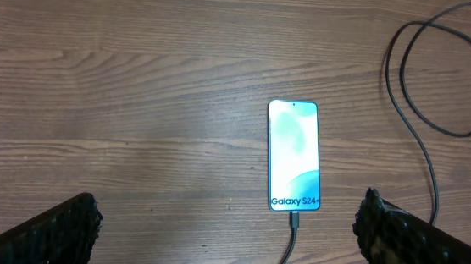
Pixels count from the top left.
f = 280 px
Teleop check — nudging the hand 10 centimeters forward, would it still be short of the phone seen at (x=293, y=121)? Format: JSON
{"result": true}
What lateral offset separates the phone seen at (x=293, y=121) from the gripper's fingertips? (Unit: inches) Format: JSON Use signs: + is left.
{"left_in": -3.5}
